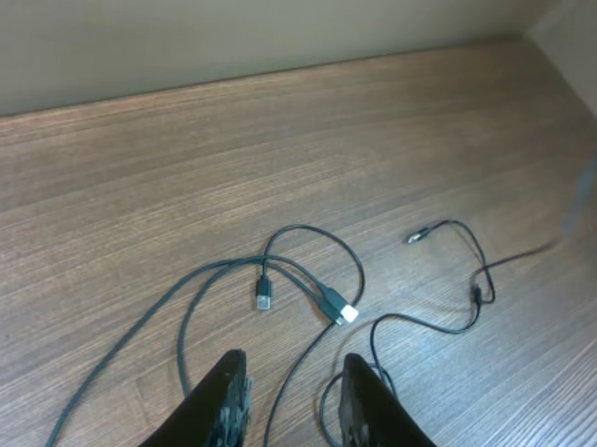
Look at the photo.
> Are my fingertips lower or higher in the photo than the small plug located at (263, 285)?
Lower.
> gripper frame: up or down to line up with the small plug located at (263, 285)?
Down.
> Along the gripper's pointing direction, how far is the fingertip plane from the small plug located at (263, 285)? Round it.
Approximately 0.30 metres.
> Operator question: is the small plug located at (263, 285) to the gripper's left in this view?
Yes.
